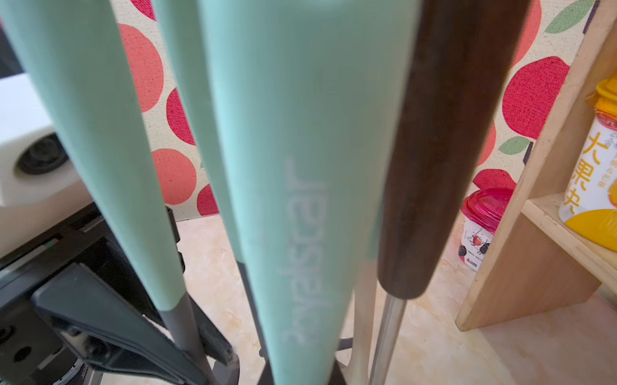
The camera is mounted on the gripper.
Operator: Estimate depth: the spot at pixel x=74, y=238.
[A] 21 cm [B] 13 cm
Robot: B
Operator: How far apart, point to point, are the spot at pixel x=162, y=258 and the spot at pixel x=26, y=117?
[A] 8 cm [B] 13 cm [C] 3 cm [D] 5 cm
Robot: D
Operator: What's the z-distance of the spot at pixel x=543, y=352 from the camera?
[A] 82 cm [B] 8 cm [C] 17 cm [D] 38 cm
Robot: D
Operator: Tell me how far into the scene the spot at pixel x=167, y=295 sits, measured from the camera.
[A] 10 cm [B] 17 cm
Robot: A
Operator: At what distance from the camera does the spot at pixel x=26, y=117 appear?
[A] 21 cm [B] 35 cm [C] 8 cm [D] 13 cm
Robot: C
